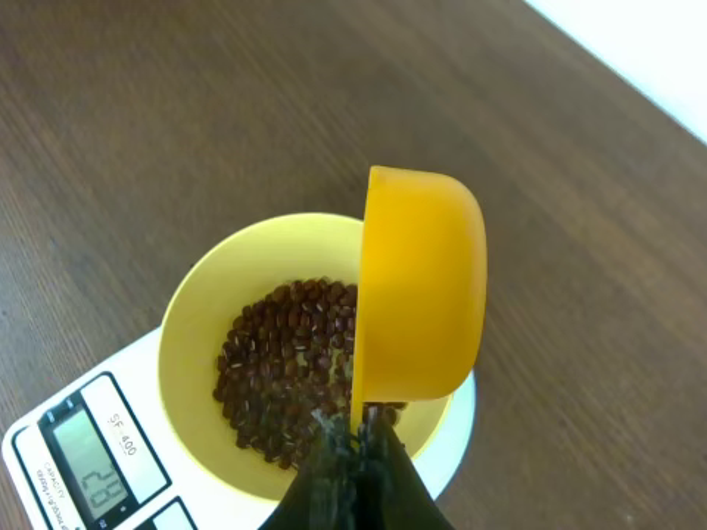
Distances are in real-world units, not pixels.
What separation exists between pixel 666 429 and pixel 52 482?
1.051ft

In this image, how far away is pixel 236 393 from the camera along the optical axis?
0.216 meters

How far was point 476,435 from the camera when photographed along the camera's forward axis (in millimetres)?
258

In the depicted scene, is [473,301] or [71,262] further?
[71,262]

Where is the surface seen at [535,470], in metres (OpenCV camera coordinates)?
(0.097, 0.109, 0.251)

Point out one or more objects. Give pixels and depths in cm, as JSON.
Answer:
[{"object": "scale", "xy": [131, 451], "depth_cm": 22.9}, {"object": "bowl", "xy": [192, 301], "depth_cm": 20.5}, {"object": "yellow scoop", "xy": [420, 287], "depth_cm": 9.6}]

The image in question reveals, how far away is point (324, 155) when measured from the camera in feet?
1.108

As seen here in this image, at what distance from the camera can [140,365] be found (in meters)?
0.246

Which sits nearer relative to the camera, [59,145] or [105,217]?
[105,217]

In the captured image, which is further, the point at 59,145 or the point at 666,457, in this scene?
the point at 59,145

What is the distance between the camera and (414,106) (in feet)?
1.186

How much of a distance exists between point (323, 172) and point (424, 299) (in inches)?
9.78

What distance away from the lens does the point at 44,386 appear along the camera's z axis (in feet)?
0.859

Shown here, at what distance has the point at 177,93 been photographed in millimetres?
358

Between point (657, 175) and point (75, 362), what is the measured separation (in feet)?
1.318

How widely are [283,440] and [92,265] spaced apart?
173 millimetres

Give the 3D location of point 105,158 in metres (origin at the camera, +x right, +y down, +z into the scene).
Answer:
(-0.170, -0.073, 0.330)

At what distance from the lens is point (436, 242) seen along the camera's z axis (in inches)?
3.87
